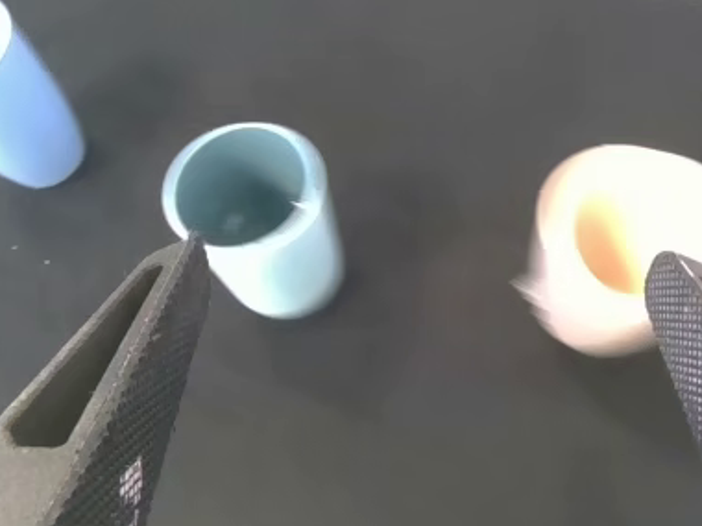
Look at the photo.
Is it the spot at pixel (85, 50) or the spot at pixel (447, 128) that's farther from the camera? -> The spot at pixel (85, 50).
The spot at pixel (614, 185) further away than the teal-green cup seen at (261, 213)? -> No.
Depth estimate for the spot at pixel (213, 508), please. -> 13 inches.
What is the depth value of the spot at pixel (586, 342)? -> 12 inches.
